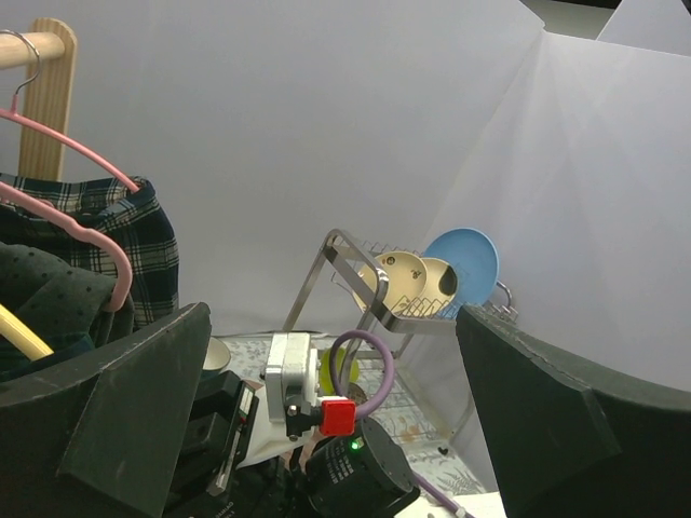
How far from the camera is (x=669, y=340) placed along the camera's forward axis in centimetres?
75.1

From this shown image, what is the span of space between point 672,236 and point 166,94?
94.6cm

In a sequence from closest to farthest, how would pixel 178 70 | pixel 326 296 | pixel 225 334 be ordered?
pixel 178 70
pixel 225 334
pixel 326 296

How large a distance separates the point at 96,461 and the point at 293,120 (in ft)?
2.832

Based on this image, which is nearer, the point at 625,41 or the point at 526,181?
the point at 526,181

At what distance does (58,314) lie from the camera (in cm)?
34.9

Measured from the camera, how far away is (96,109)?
0.699 meters

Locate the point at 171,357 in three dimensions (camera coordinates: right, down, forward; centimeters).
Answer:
(-4.5, 2.6, 11.6)

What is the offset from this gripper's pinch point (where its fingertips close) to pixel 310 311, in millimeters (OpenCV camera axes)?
(-75, 122, 1075)

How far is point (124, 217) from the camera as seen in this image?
1.622 feet

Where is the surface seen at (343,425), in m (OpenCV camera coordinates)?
(0.004, 0.090, 0.234)

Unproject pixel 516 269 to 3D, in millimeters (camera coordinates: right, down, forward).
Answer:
(426, 15, 1002)

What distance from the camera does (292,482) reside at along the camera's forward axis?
0.286 metres

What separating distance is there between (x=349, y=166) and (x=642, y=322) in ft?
2.221

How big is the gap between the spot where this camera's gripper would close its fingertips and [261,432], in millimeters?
135

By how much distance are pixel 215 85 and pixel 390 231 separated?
23.66 inches

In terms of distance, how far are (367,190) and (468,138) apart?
317 mm

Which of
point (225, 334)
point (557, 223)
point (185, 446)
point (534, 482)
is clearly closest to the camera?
point (534, 482)

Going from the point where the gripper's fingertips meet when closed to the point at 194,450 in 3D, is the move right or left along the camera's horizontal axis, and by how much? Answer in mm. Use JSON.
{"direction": "left", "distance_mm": 75}

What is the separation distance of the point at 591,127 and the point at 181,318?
3.368 feet

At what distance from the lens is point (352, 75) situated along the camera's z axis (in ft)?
2.897

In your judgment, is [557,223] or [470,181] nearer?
[557,223]

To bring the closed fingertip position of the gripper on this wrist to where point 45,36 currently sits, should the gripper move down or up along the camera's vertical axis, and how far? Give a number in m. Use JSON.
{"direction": "up", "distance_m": 0.269}

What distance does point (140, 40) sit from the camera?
0.677 m

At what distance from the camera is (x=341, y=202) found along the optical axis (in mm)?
1047

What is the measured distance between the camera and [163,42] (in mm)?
693
